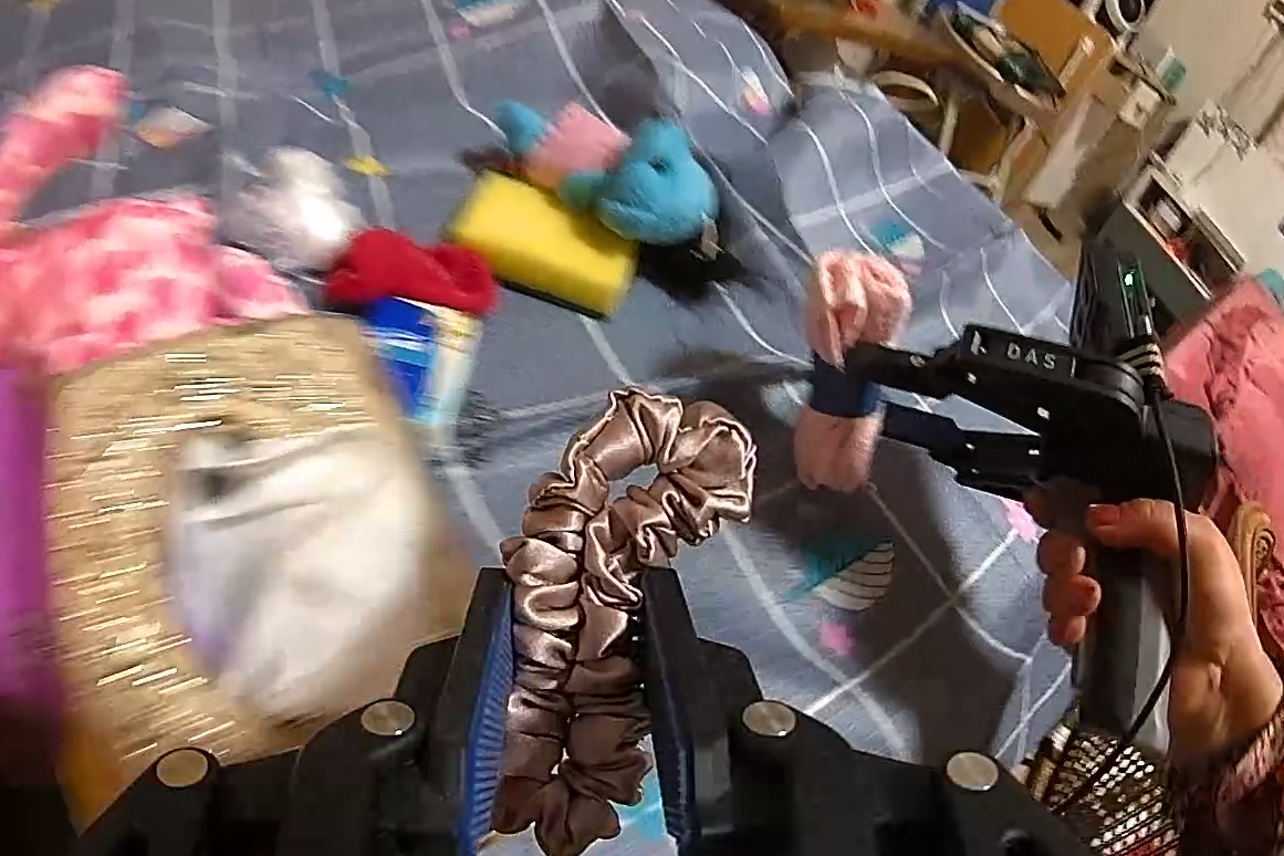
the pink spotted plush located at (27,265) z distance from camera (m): 0.191
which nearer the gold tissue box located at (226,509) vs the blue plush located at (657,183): gold tissue box
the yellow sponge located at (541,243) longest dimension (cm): 10.6
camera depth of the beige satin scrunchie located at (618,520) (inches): 4.8
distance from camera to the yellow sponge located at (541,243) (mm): 376
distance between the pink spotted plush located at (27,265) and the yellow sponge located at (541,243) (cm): 26.6
